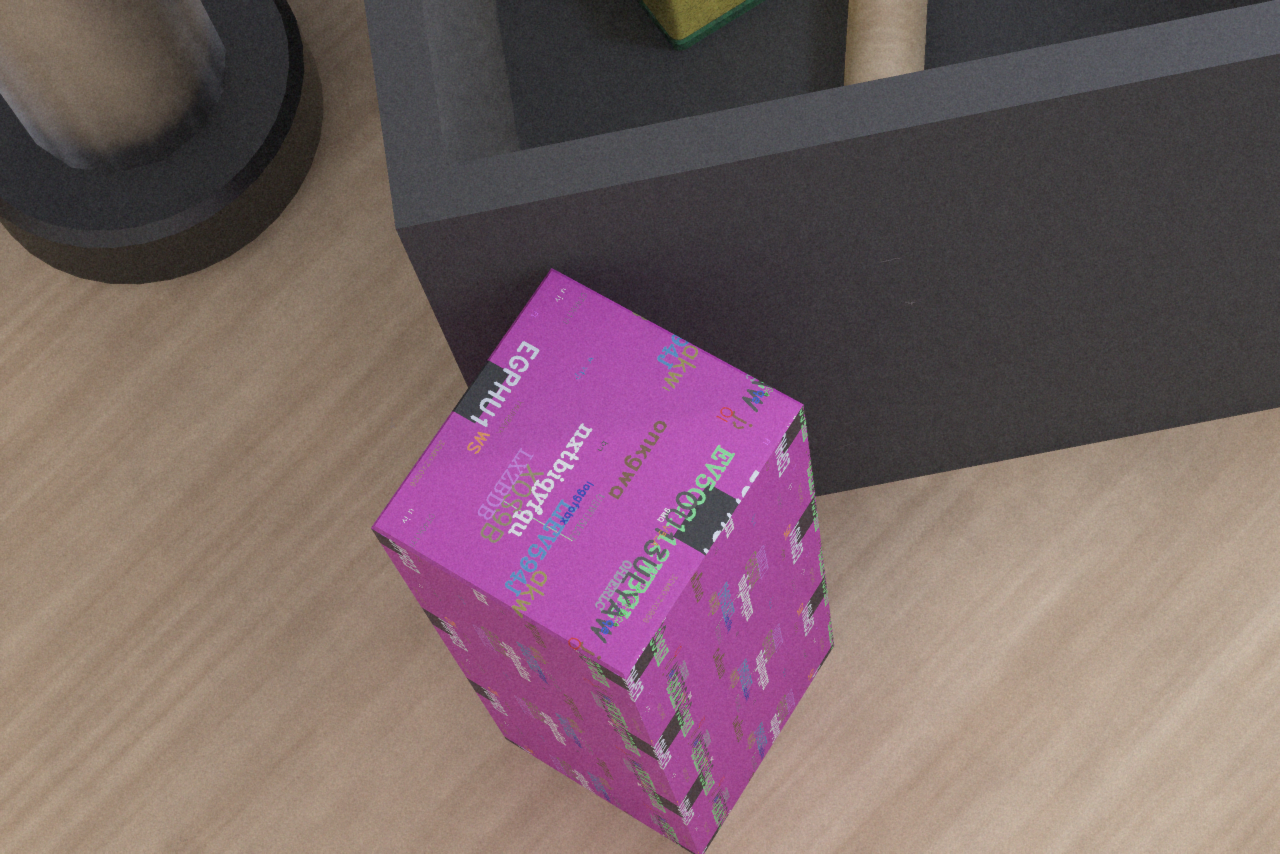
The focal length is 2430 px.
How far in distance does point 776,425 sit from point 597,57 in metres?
0.289

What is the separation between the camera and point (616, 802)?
702 mm

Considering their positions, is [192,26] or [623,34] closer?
[192,26]

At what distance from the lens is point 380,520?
0.547 metres

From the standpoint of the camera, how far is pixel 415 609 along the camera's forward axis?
741mm

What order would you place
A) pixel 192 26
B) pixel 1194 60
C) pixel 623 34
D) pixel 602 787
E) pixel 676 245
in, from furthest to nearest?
pixel 623 34 > pixel 192 26 > pixel 602 787 > pixel 676 245 > pixel 1194 60

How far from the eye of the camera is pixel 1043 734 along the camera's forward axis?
0.705 m

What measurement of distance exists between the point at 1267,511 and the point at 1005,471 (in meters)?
0.078

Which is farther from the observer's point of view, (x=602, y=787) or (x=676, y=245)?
(x=602, y=787)

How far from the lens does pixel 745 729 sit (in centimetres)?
66.7

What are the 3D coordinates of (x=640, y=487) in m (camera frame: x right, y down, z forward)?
(0.000, 0.014, 0.543)

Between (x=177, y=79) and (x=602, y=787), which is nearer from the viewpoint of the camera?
(x=602, y=787)

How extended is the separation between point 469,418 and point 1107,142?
160mm

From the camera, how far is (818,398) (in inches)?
26.36

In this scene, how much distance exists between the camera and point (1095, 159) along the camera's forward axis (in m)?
0.565

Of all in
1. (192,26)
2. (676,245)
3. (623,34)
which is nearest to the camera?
(676,245)

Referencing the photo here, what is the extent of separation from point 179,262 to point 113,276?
2.3cm

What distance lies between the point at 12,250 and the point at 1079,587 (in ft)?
1.195

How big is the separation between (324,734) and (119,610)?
7.9 centimetres

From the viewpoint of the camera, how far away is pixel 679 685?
57.4 centimetres

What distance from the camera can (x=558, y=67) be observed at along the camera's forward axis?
0.803 meters

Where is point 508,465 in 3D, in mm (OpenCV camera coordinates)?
(-30, 9, 549)

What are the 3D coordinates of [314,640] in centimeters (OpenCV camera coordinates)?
(-9.9, 6.5, 74.1)
